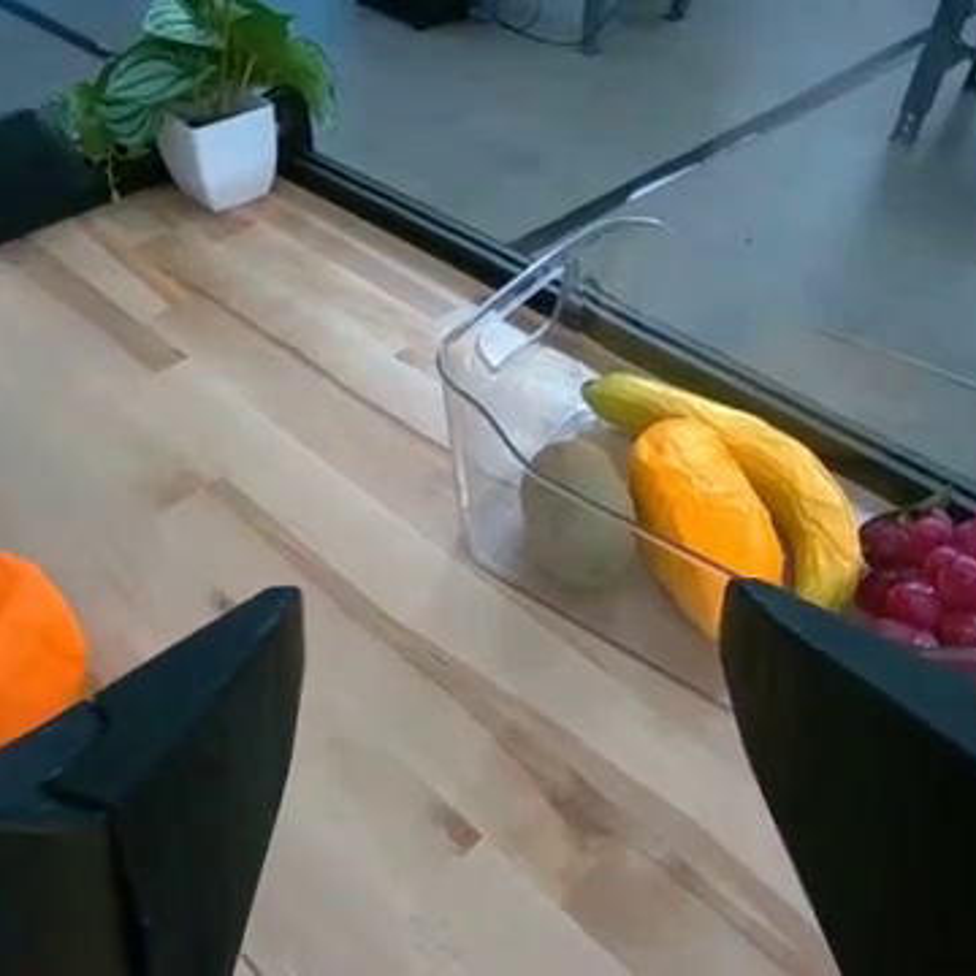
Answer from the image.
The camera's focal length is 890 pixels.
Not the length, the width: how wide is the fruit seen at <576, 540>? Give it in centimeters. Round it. approx. 5 centimeters
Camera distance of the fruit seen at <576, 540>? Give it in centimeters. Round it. approx. 38 centimeters
